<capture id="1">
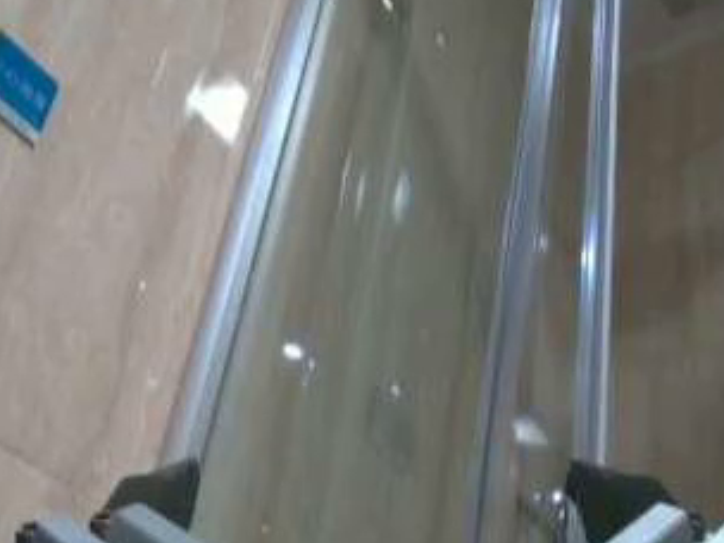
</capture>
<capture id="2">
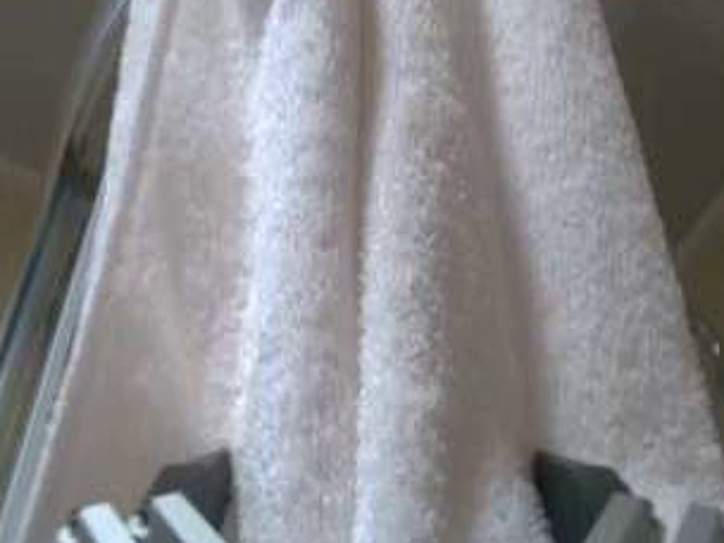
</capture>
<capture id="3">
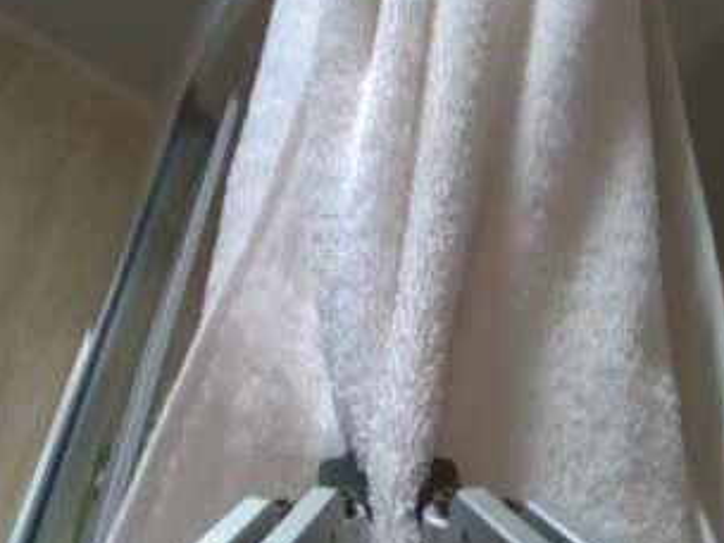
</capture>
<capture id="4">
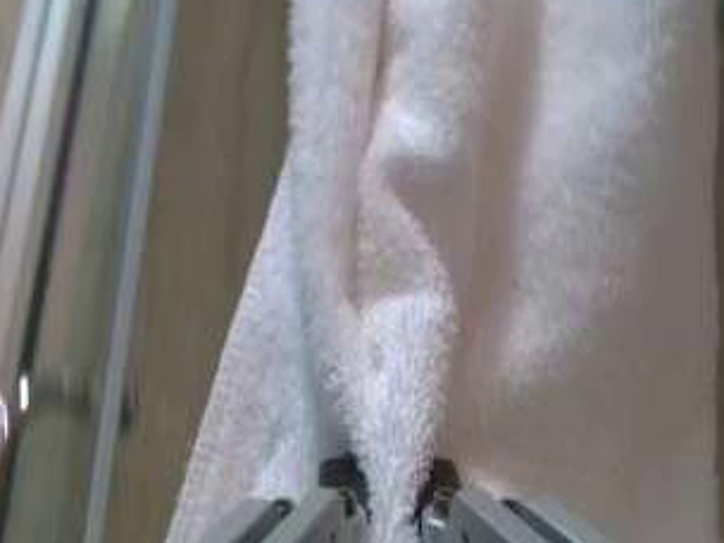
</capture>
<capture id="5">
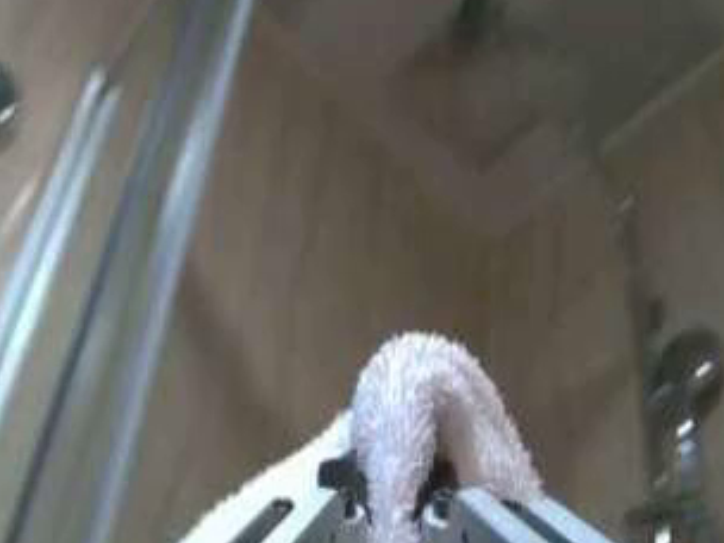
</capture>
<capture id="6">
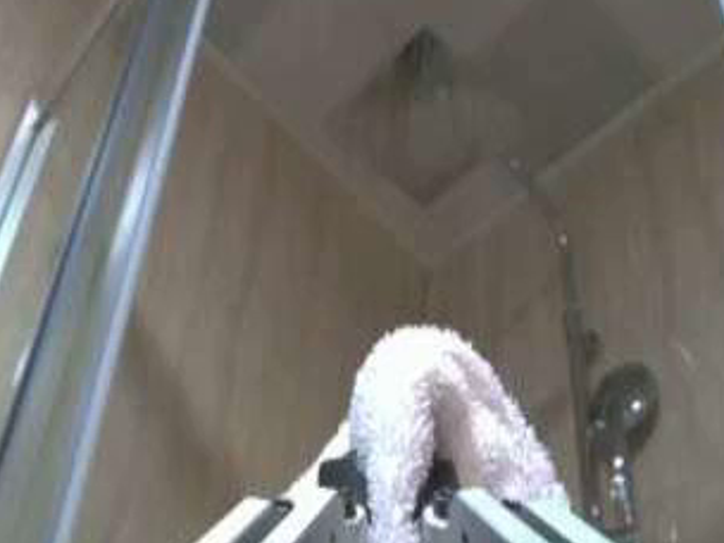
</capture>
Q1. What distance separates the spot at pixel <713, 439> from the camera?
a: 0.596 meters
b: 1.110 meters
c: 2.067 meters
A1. b

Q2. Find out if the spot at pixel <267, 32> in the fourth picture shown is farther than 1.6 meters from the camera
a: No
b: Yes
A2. a

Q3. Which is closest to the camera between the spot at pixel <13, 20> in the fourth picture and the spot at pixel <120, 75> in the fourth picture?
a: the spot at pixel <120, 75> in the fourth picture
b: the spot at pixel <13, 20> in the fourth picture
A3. a

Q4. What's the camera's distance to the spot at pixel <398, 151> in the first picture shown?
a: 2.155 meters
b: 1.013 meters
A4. b

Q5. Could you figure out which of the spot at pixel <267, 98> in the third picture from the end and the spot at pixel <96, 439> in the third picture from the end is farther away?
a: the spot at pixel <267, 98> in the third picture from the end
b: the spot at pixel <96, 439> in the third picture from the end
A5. a

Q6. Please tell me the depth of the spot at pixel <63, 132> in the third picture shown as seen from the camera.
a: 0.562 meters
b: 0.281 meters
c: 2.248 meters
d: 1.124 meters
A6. d

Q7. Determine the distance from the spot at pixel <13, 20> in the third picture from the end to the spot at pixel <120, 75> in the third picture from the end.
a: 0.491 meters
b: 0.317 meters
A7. a

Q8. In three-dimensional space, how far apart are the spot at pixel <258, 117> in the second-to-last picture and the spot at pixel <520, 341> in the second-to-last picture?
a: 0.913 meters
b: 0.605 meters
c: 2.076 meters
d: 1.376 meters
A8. b

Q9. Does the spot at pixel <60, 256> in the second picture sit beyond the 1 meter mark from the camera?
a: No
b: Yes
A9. a

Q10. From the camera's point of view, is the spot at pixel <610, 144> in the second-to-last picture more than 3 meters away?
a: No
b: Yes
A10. a

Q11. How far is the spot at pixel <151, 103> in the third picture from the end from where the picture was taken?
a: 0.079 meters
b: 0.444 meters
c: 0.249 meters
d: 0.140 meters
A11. b

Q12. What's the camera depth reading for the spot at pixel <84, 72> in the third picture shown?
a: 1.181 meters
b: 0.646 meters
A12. a

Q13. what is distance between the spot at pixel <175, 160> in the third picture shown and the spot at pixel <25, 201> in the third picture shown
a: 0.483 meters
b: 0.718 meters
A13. a

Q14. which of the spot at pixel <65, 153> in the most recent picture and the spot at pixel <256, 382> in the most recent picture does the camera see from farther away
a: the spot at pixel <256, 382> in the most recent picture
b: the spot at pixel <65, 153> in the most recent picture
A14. a

